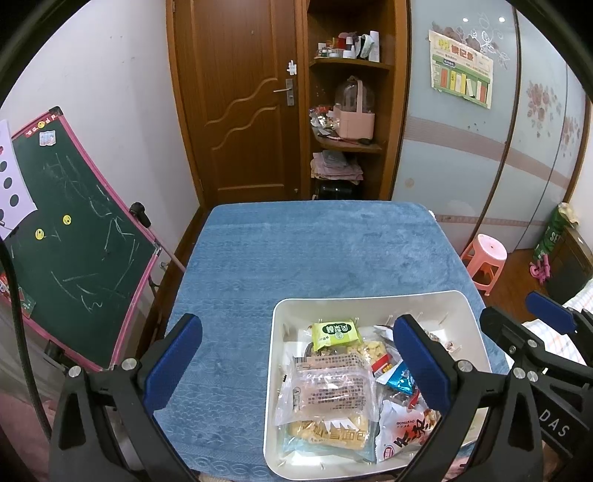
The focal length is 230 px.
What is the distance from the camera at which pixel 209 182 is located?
166.2cm

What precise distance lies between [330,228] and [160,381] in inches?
20.91

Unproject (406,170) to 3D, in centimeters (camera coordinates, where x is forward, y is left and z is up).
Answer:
(95.4, -53.6, 38.9)

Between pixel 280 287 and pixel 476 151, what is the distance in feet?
3.97

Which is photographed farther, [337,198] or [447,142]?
[337,198]

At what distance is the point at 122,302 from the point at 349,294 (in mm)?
636

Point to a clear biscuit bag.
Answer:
(328, 389)

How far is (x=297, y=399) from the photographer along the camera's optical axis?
0.729 feet

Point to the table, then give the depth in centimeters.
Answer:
(297, 251), 51.0 centimeters

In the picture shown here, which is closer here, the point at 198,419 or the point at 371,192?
the point at 198,419

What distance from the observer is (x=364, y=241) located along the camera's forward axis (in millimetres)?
529

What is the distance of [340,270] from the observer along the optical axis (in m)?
0.47

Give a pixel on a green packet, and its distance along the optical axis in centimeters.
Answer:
(335, 334), 31.6 centimeters

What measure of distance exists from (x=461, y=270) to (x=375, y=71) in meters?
0.94

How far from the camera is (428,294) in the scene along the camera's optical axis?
31.2 cm

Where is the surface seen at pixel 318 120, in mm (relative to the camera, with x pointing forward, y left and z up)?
(1185, -141, 770)

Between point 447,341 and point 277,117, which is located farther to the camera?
point 277,117

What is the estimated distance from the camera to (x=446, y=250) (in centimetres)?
49.5

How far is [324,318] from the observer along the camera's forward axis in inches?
13.75

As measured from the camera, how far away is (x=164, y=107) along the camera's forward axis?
1.05m
